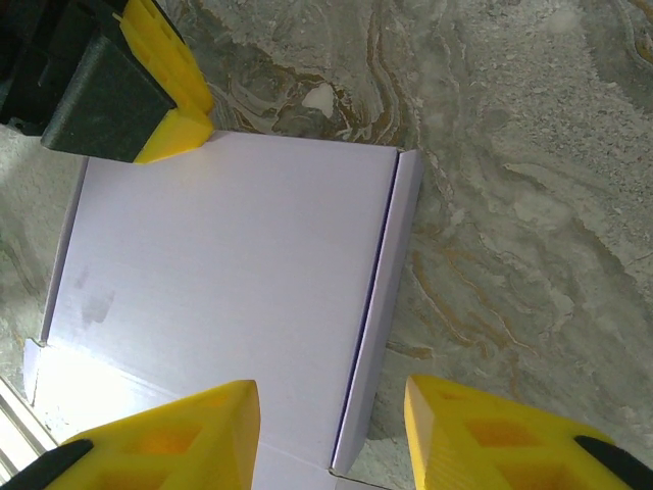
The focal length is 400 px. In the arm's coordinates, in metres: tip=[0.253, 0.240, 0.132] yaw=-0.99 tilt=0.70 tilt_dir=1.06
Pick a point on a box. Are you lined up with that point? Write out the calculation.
Box: at (241, 257)
Spot straight below the gripper: (413, 350)
Error right in the image ≈ -0.072 m
Error up in the image ≈ 0.046 m
Image right, in the arm's axes = (cos(yaw), sin(yaw)) = (cos(-0.99), sin(-0.99)) = (0.549, -0.836)
Image up, in the arm's axes = (-sin(yaw), cos(yaw)) = (0.836, 0.549)
Move = error right × image right + error up × image up = -0.072 × (0.549, -0.836) + 0.046 × (0.836, 0.549) = (-0.001, 0.085) m
New position = tip + move = (0.253, 0.240) + (-0.001, 0.085) = (0.252, 0.325) m
Distance to move = √((-0.001)² + 0.085²) = 0.085 m
Lined up (within 0.02 m)? 0.085 ≥ 0.02, so no
